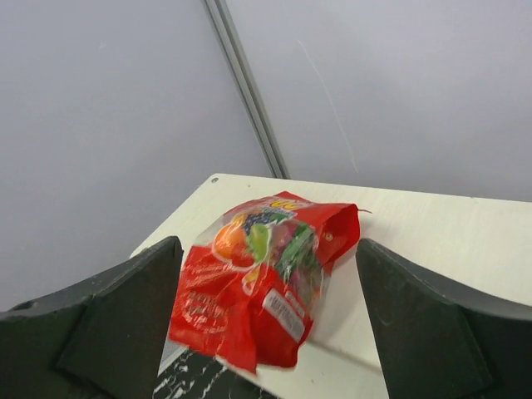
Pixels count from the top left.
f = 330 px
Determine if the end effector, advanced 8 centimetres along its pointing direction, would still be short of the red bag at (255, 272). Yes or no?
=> no
